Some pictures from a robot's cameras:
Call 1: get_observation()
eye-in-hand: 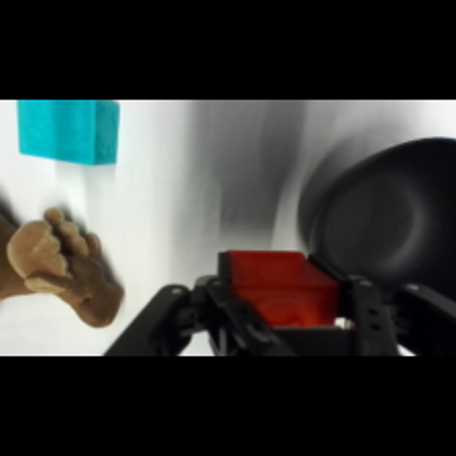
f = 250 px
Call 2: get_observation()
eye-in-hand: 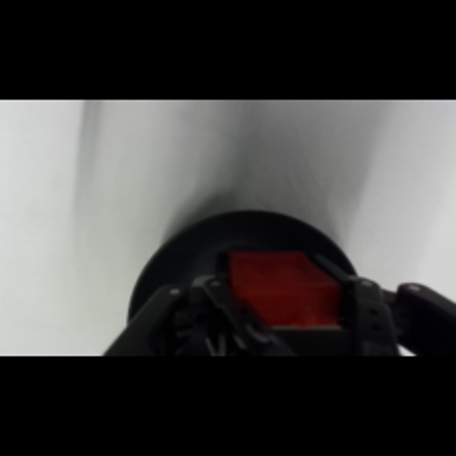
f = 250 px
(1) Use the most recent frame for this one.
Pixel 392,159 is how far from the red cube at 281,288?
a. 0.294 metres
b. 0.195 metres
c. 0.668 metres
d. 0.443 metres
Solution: b. 0.195 metres
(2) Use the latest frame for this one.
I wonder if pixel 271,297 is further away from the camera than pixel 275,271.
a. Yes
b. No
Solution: b. No
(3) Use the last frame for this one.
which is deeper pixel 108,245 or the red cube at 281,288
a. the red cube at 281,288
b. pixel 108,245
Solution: b. pixel 108,245
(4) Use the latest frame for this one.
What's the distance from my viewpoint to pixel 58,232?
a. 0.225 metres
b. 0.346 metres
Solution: a. 0.225 metres
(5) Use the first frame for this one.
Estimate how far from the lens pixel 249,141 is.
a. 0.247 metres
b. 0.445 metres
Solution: a. 0.247 metres
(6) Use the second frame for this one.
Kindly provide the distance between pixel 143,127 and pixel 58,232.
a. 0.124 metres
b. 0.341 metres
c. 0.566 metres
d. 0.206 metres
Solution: a. 0.124 metres
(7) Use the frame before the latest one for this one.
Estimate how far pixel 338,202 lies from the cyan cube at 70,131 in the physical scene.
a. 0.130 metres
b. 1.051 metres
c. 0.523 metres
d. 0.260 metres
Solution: d. 0.260 metres
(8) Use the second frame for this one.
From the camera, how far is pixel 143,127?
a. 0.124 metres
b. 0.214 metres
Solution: b. 0.214 metres
